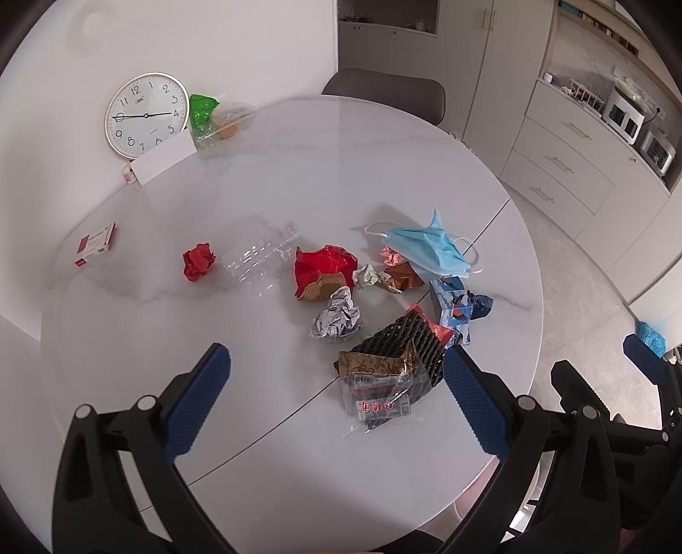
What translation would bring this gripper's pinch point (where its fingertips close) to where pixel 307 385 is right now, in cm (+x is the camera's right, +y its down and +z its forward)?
(-3.7, 10.2, 18.5)

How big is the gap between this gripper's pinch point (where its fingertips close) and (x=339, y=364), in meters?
0.185

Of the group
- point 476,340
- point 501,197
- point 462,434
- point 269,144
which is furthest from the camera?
point 269,144

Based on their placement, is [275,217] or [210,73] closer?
[275,217]

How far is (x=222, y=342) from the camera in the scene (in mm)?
343

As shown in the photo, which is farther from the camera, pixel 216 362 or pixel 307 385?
pixel 307 385

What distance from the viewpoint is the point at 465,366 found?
0.090 meters

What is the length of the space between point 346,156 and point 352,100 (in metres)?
0.393

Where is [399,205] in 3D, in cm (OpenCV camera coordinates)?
(12.1, -14.0, 47.7)

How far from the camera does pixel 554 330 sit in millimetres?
1073

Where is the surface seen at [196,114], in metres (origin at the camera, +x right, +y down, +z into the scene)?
(-0.408, -0.480, 0.576)

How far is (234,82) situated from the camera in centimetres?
60.8

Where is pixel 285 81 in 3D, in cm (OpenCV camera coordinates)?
(-18.0, -70.6, 73.1)

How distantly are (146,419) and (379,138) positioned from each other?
71.0 cm

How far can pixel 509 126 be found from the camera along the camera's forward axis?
131.3cm

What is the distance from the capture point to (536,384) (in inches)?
37.00

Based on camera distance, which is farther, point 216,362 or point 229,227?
point 229,227

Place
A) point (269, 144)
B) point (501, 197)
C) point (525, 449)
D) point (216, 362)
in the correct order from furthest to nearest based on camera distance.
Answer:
point (269, 144) > point (501, 197) > point (216, 362) > point (525, 449)

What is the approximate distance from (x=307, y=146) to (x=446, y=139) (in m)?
0.391

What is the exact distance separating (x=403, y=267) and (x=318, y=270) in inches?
5.29

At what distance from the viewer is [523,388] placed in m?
0.293

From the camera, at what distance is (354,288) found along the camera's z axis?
0.386 meters

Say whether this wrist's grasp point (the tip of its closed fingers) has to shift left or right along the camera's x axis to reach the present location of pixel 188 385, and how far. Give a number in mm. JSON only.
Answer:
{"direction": "left", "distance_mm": 51}

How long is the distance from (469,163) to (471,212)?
0.204m

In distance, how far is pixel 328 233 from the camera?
44.1 centimetres

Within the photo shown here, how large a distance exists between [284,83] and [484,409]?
1023 millimetres

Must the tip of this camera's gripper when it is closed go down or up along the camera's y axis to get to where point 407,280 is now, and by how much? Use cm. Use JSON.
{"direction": "up", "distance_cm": 3.2}
